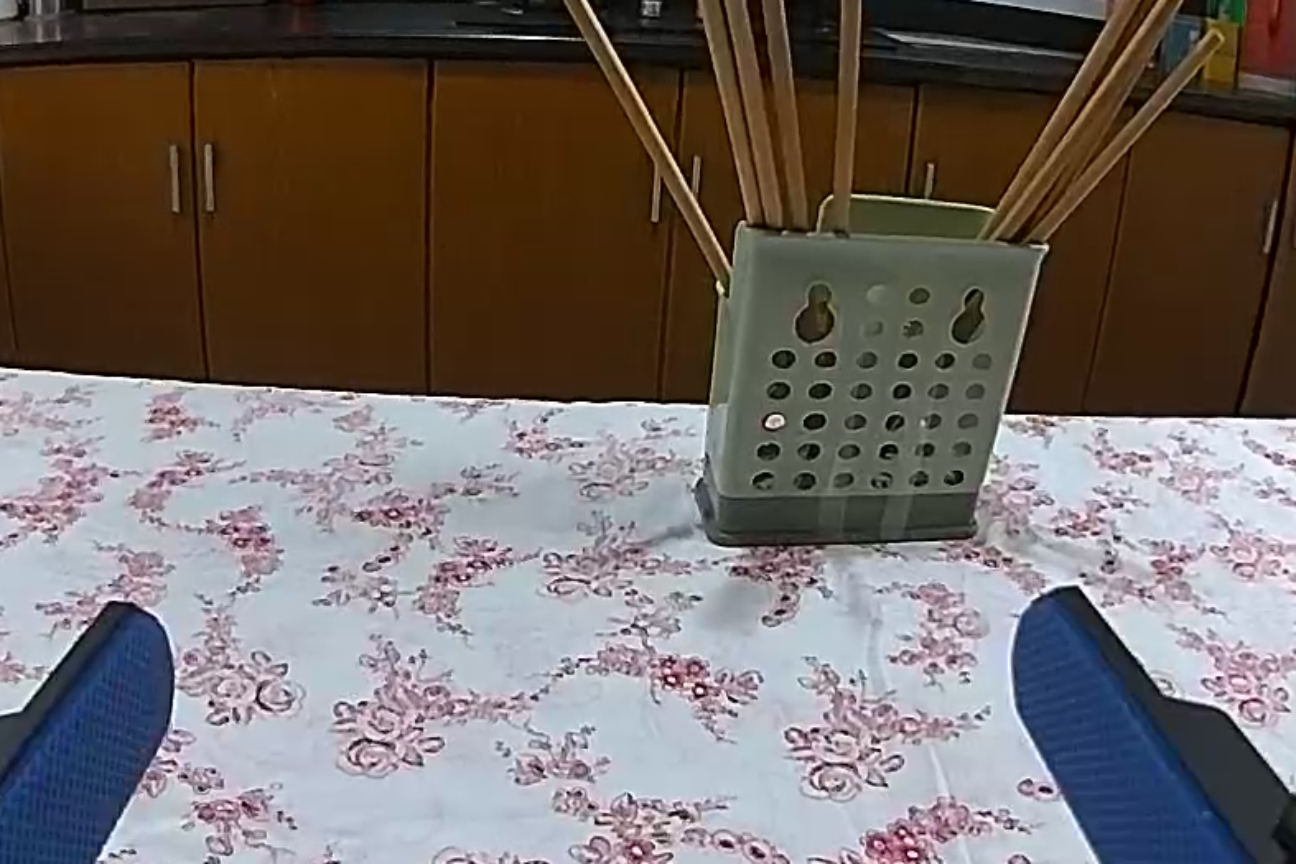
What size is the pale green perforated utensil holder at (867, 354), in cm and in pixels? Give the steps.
Actual size ≈ 15.4 cm
Opposite edges: (851, 542), (890, 198)
Size in the image = √((890 − 851)² + (542 − 198)²) = 346 px
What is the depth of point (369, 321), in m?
1.596
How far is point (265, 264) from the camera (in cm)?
155.5
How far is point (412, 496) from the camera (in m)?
0.447
